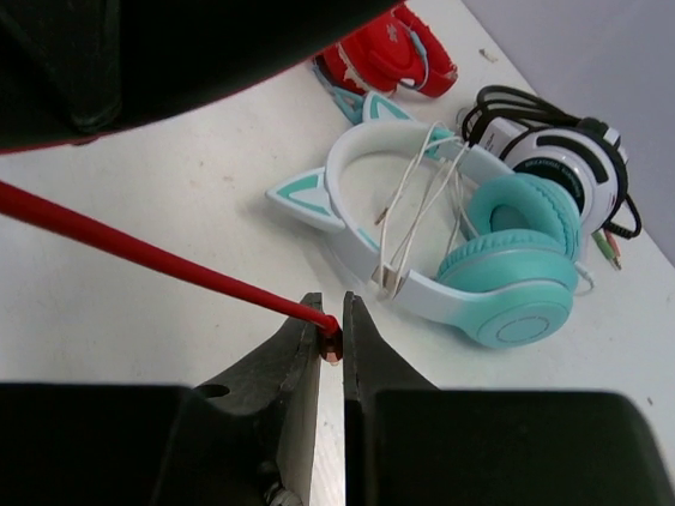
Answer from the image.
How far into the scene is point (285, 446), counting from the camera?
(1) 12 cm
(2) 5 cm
2
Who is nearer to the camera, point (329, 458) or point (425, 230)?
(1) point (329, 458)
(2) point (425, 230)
1
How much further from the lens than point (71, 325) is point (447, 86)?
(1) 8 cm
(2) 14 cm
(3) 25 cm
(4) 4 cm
3
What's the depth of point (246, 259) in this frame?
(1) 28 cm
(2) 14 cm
1
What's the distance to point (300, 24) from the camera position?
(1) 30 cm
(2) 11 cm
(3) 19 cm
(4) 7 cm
2
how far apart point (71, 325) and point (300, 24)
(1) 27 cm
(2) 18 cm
2
